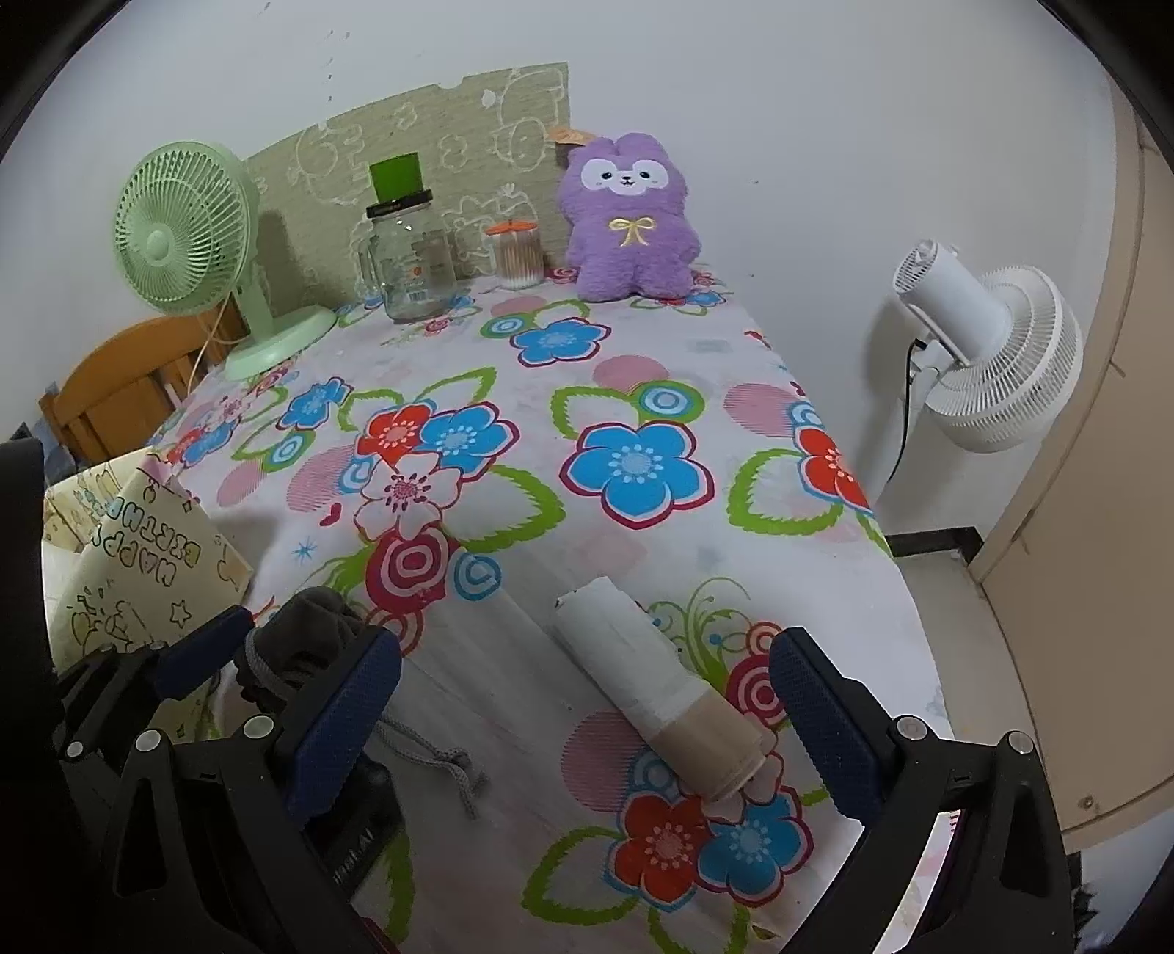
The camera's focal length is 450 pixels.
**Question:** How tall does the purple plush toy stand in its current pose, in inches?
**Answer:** 6.0 inches

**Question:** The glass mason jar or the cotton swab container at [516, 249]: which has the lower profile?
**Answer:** The cotton swab container

